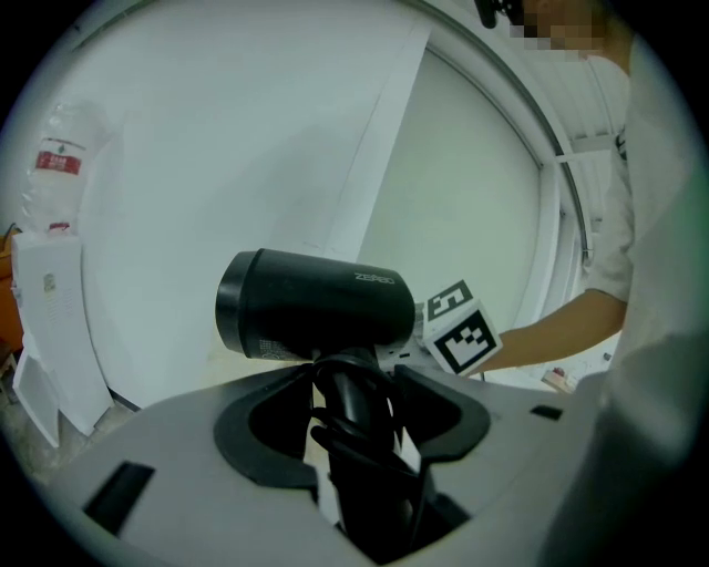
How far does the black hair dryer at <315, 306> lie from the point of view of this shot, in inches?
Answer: Approximately 4.2 inches.
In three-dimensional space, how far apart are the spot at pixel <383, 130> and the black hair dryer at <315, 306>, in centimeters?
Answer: Looks like 57.9 centimeters.
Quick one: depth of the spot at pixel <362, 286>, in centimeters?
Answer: That's 11.5 centimeters.
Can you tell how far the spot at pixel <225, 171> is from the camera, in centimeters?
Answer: Somewhere near 31.9 centimeters.
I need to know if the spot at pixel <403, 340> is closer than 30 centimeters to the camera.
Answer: Yes
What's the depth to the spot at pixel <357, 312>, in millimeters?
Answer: Roughly 111 millimeters from the viewpoint.
